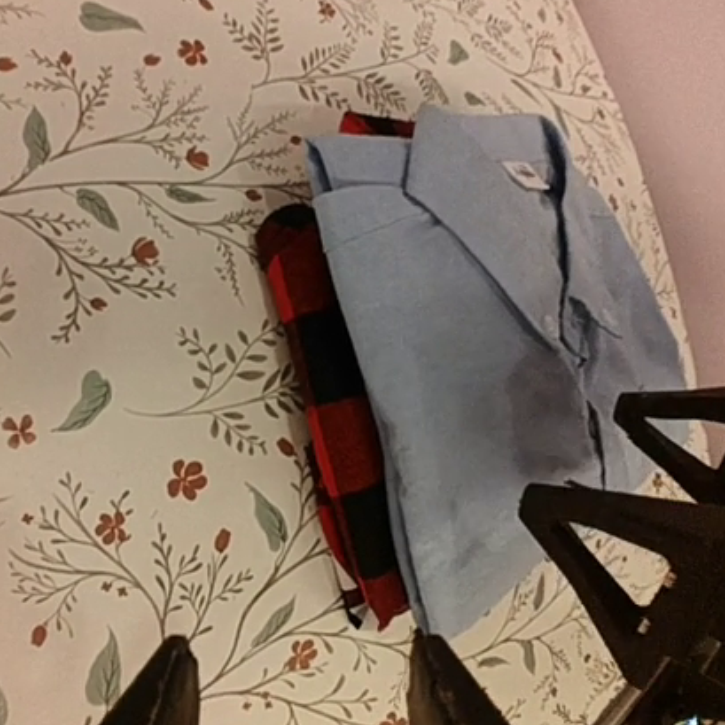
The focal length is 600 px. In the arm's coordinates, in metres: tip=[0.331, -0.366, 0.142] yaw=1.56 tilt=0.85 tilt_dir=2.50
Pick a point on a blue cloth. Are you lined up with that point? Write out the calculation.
Blue cloth: pixel (498, 302)
Where the gripper would land, going straight down: (95, 560)
Error right in the image ≈ 0.149 m
Error up in the image ≈ 0.106 m
Image right, in the arm's axes = (cos(yaw), sin(yaw)) = (cos(1.56), sin(1.56)) = (0.011, 1.000)
Image up, in the arm's axes = (-sin(yaw), cos(yaw)) = (-1.000, 0.011)
Move = error right × image right + error up × image up = 0.149 × (0.011, 1.000) + 0.106 × (-1.000, 0.011) = (-0.104, 0.150) m
Target = tip + move = (0.331, -0.366) + (-0.104, 0.150) = (0.227, -0.216) m
Distance to move = √((-0.104)² + 0.150²) = 0.183 m
Lined up (within 0.02 m)? 0.183 ≥ 0.02, so no
